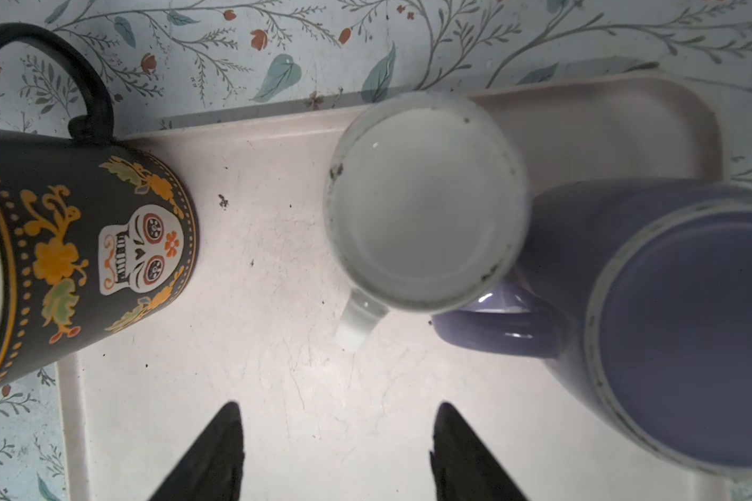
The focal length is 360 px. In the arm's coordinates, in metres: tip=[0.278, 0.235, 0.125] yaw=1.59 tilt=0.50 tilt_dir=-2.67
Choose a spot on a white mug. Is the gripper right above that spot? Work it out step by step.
White mug: at (423, 208)
Where the gripper would land: (381, 308)
Gap right in the image ≈ 0.023 m
Gap up in the image ≈ 0.053 m
Image right, in the arm's axes = (cos(yaw), sin(yaw)) = (cos(1.59), sin(1.59)) = (-0.019, 1.000)
Image up, in the arm's axes = (-sin(yaw), cos(yaw)) = (-1.000, -0.019)
Move = gap right · image right + gap up · image up = 0.023 · (-0.019, 1.000) + 0.053 · (-1.000, -0.019) = (-0.053, 0.022) m
New position = tip + move = (0.278, 0.235) + (-0.053, 0.022) = (0.225, 0.257) m
Distance to move = √((-0.053)² + 0.022²) = 0.057 m
Lined up (within 0.02 m)? 0.057 ≥ 0.02, so no
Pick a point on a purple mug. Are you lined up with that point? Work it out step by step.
Purple mug: at (729, 333)
Where the gripper would land: (381, 308)
Gap right in the image ≈ 0.103 m
Gap up in the image ≈ 0.021 m (measured parallel to the ground, though from here the point appears below the landing spot)
Image right, in the arm's axes = (cos(yaw), sin(yaw)) = (cos(1.59), sin(1.59)) = (-0.019, 1.000)
Image up, in the arm's axes = (-sin(yaw), cos(yaw)) = (-1.000, -0.019)
Move = gap right · image right + gap up · image up = 0.103 · (-0.019, 1.000) + 0.021 · (-1.000, -0.019) = (-0.023, 0.103) m
New position = tip + move = (0.278, 0.235) + (-0.023, 0.103) = (0.255, 0.338) m
Distance to move = √((-0.023)² + 0.103²) = 0.106 m
Lined up (within 0.02 m)? 0.106 ≥ 0.02, so no
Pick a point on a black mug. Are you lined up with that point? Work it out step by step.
Black mug: at (13, 250)
Where the gripper would land: (381, 308)
Gap right in the image ≈ -0.112 m
Gap up in the image ≈ 0.040 m
Image right, in the arm's axes = (cos(yaw), sin(yaw)) = (cos(1.59), sin(1.59)) = (-0.019, 1.000)
Image up, in the arm's axes = (-sin(yaw), cos(yaw)) = (-1.000, -0.019)
Move = gap right · image right + gap up · image up = -0.112 · (-0.019, 1.000) + 0.040 · (-1.000, -0.019) = (-0.038, -0.113) m
New position = tip + move = (0.278, 0.235) + (-0.038, -0.113) = (0.240, 0.122) m
Distance to move = √((-0.038)² + (-0.113)²) = 0.119 m
Lined up (within 0.02 m)? 0.119 ≥ 0.02, so no
